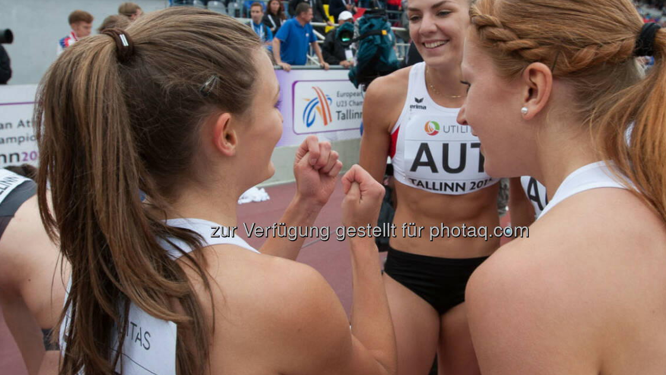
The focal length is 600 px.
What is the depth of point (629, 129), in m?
1.35
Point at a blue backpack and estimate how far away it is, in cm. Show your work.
Position in the image: (374, 49)
Opposite edges: (367, 85), (380, 10)
Span in the image = √((380 − 367)² + (85 − 10)²) = 76 px
Actual span ≈ 50.0 cm
Depth = focal length × actual span / span in the image = 600 × 50.0 / 76 = 394.7 cm
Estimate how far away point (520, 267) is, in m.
1.22
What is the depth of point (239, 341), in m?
1.30
